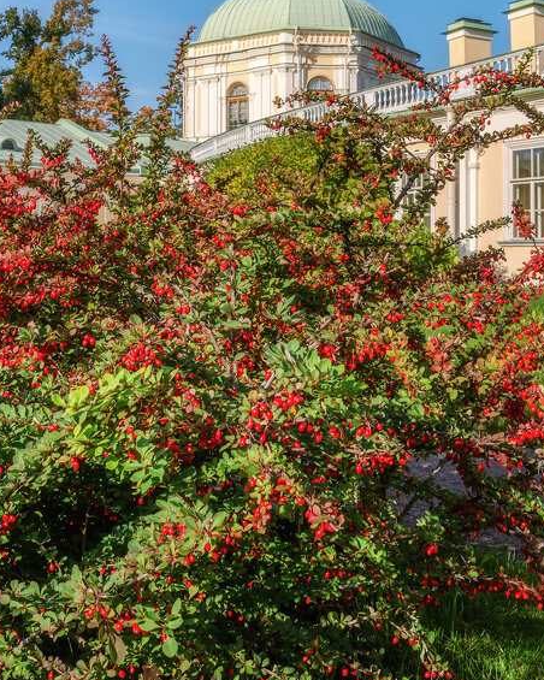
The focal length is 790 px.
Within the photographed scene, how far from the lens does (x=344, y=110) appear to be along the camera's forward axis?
4.73m

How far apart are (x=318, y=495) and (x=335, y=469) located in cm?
34

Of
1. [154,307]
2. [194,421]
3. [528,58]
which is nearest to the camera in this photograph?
[194,421]

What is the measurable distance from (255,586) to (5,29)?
43.7m

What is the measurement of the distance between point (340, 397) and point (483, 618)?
2.07 metres

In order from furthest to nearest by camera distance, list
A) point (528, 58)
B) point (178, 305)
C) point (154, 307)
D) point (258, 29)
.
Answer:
1. point (258, 29)
2. point (528, 58)
3. point (154, 307)
4. point (178, 305)

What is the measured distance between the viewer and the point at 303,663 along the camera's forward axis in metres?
2.91

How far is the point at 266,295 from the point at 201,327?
25.6 inches

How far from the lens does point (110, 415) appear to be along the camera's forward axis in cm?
245

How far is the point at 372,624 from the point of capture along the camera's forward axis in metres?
3.14

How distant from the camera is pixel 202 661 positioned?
8.81 ft

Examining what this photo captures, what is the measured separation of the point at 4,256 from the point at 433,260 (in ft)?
6.79

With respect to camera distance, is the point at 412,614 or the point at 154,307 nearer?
the point at 412,614

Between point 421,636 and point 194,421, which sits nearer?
point 194,421

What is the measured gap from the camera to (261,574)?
302 centimetres

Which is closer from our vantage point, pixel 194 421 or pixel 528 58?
pixel 194 421

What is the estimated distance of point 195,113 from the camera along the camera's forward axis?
45141 mm

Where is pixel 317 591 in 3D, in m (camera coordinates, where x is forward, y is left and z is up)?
(3.00, -0.17, -0.92)

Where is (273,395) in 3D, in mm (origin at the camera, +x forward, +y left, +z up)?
(2348, -5, -161)

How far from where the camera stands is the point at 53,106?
1555 inches

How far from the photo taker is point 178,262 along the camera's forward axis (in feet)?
12.3

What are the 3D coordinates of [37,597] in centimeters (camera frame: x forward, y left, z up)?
(252, 73, -80)

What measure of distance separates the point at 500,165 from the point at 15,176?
1608 cm
